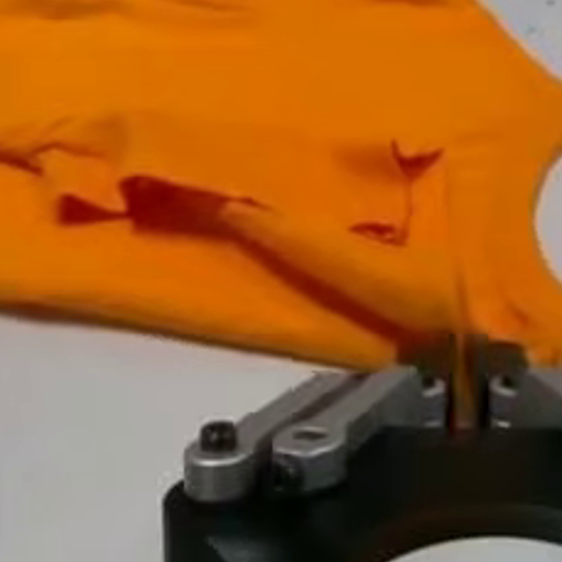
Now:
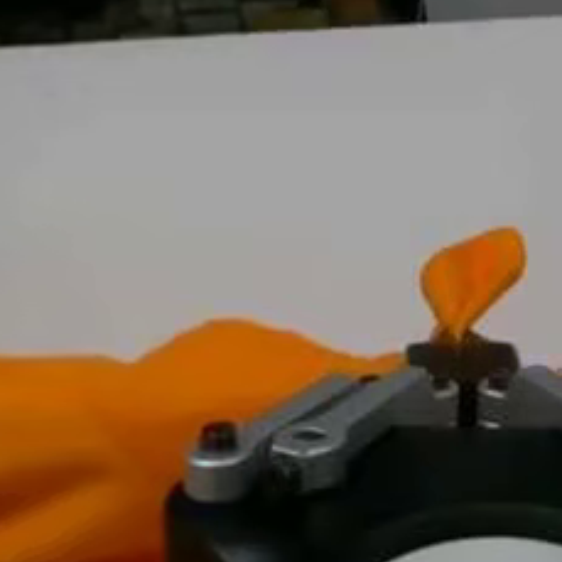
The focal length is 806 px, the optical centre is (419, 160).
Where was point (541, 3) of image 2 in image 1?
hidden
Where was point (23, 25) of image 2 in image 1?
out of view
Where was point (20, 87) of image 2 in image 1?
out of view
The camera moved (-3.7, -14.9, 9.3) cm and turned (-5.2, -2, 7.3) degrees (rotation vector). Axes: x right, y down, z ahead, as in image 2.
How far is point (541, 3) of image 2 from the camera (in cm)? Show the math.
Match in image 1: hidden, so can't triangulate
Depth by eye ≈ 154.0 cm
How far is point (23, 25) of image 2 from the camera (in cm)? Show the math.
Match in image 1: out of view, so can't triangulate
Depth by eye ≈ 202.8 cm
